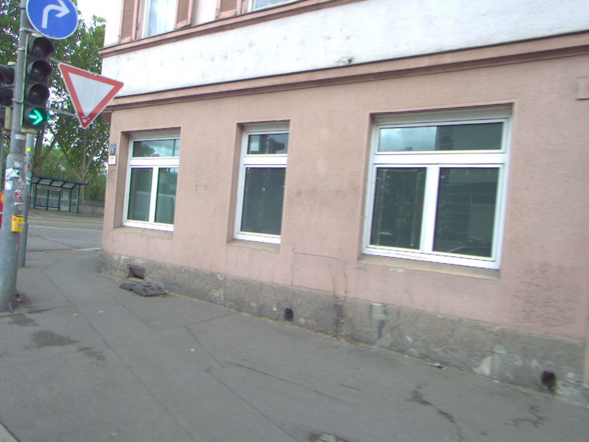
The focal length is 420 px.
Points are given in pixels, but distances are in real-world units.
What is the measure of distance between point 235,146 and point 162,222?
215 centimetres

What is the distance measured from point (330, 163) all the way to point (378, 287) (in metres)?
1.73

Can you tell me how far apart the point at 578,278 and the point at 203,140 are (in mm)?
5358

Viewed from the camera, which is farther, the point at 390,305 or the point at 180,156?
the point at 180,156

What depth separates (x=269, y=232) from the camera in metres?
6.48

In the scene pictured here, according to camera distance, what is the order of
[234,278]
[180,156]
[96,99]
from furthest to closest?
[180,156], [234,278], [96,99]

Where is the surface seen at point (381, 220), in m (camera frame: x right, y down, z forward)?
(1.16, 0.00, 5.75)

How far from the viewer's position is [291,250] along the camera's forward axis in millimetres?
6058

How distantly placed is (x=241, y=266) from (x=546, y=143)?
4161 millimetres

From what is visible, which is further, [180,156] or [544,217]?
[180,156]

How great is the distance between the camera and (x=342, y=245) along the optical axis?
571 centimetres

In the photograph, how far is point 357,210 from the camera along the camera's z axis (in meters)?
5.67

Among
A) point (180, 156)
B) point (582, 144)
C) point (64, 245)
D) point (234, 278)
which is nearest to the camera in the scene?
point (582, 144)

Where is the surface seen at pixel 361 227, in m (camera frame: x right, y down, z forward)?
(0.87, 0.08, 5.69)

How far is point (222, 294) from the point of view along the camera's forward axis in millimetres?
6582

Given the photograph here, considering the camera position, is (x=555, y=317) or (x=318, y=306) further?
(x=318, y=306)

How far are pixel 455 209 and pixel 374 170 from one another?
3.71 feet

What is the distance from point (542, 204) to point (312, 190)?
2695 millimetres

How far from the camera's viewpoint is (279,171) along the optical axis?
6507 mm

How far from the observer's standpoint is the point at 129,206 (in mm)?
8123

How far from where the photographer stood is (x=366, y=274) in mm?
5544

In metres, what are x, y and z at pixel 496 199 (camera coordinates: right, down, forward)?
(2.33, -0.24, 5.13)

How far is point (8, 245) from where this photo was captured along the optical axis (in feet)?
16.0
